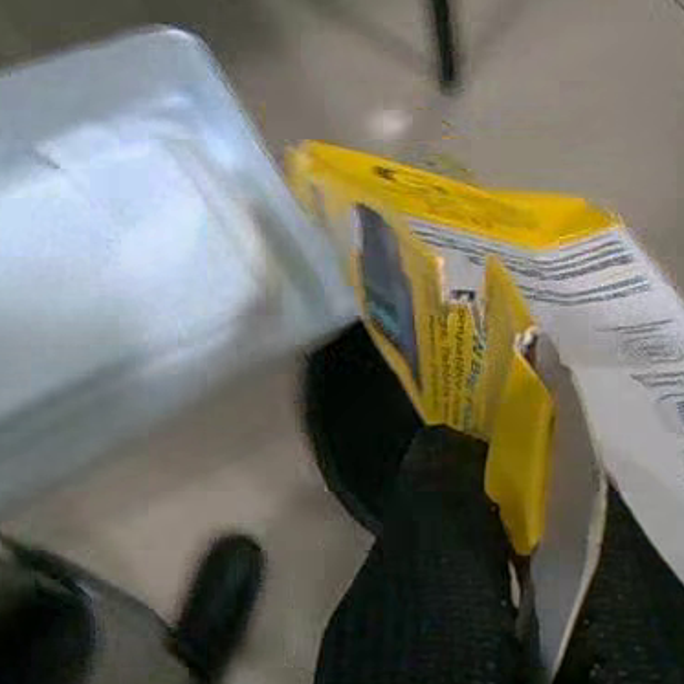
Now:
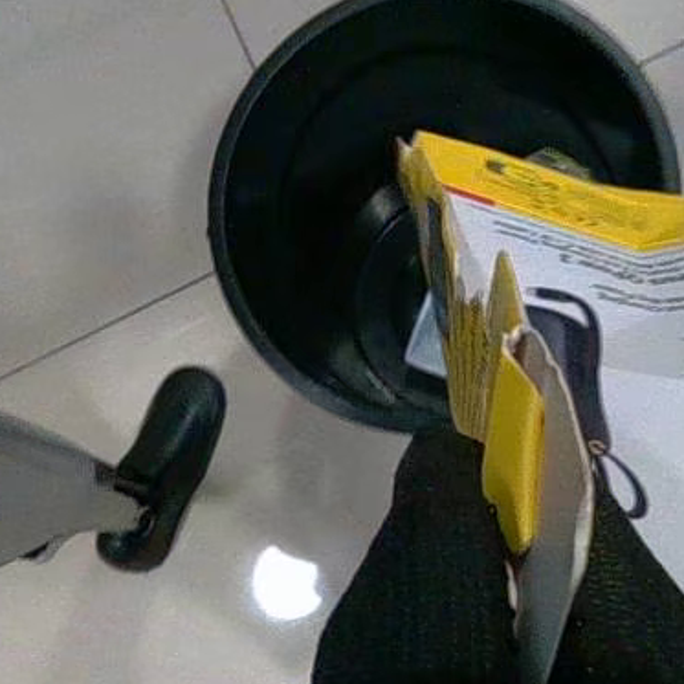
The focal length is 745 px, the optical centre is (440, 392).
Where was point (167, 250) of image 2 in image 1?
[213, 431]
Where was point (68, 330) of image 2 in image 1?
[117, 506]
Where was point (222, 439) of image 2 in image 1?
[263, 601]
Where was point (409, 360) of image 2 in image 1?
hidden
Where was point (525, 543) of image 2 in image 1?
on the gripper
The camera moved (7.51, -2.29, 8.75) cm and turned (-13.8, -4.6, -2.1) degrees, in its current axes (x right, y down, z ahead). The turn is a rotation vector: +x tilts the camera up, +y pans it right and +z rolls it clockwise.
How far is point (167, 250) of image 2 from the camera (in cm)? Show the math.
In image 1: (213, 431)
Lens distortion: small
Without the rotation = (213, 431) rotated by (13.8, 4.6, 2.1) degrees = (276, 244)
Disparity in x = 276 - 167 = 109 px
Pixels from centre = 276 - 440 = -164 px
Depth = (focal length * move right - pixels from centre * move ahead) / disparity = (745 * 7.51 - (-164) * 8.75) / 109 = (5594.95 - (-1435)) / 109 = 7029.95 / 109 = 64.5 cm
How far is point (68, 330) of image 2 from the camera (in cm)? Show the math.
In image 1: (117, 506)
Lens distortion: small
Without the rotation = (117, 506) rotated by (13.8, 4.6, 2.1) degrees = (187, 314)
Disparity in x = 187 - 68 = 119 px
Pixels from centre = 187 - 440 = -253 px
Depth = (focal length * move right - pixels from centre * move ahead) / disparity = (745 * 7.51 - (-253) * 8.75) / 119 = (5594.95 - (-2213.75)) / 119 = 7808.7 / 119 = 65.6 cm
